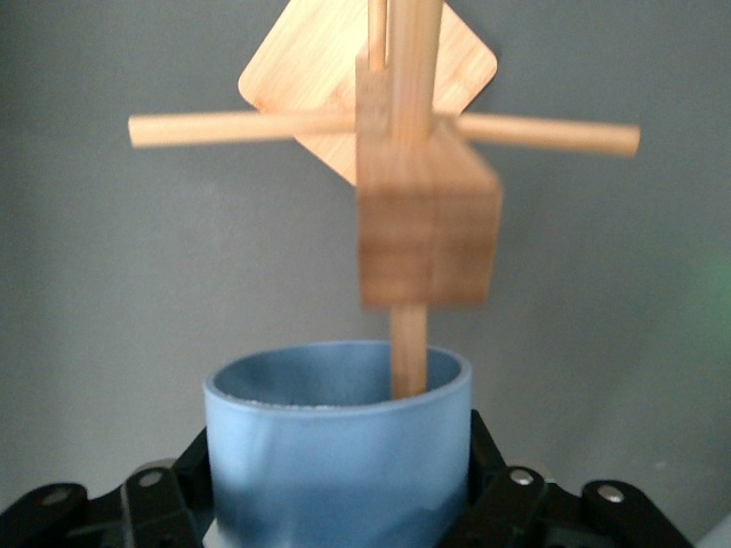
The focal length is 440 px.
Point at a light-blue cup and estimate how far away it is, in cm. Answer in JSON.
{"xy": [323, 462], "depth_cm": 9.5}
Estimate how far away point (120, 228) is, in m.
0.444
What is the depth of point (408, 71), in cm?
8.1
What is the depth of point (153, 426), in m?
0.585
